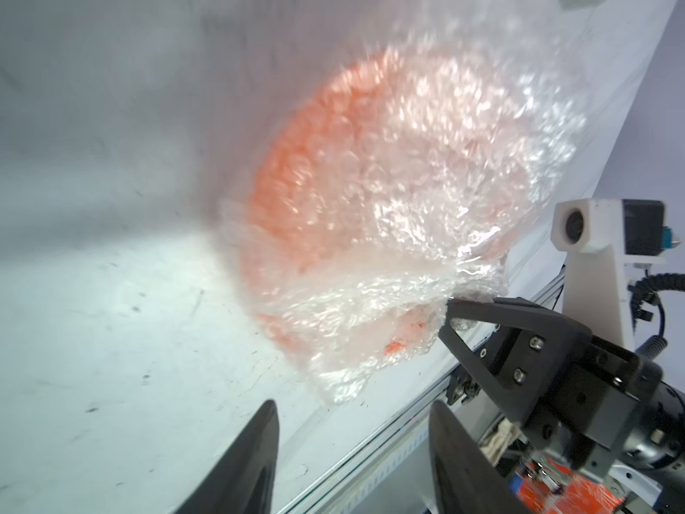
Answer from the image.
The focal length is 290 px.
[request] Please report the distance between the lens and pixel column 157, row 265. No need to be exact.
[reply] 5 inches.
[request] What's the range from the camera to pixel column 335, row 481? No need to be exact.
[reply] 12 inches.
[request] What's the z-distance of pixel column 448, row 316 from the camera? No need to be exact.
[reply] 7 inches.
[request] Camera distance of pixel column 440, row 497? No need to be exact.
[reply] 3 inches.
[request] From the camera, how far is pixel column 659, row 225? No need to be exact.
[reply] 6 inches.
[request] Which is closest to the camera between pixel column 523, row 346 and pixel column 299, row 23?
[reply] Pixel column 299, row 23.
